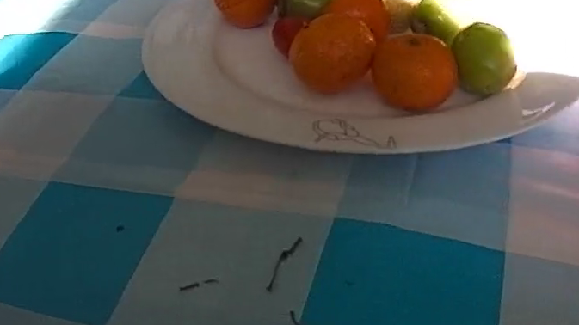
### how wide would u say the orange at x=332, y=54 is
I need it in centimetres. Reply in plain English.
About 3 centimeters across.

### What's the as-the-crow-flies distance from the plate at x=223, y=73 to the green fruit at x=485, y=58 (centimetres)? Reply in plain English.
They're about 11 centimeters apart.

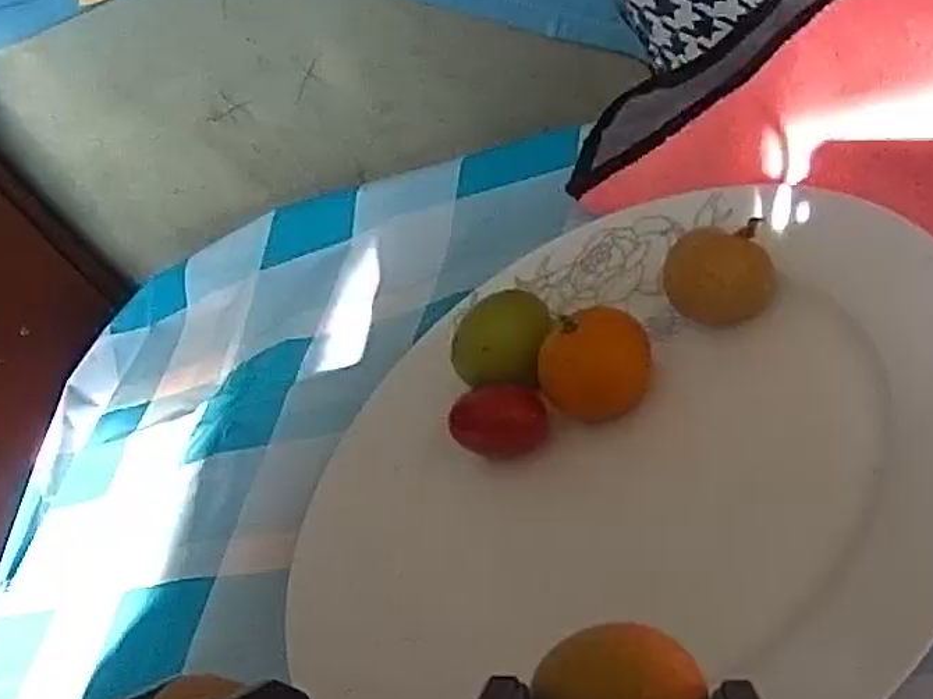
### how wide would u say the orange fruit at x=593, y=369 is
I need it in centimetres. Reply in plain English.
About 3 centimeters across.

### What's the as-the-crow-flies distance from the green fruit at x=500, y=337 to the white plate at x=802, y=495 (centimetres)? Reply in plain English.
They're about 10 centimeters apart.

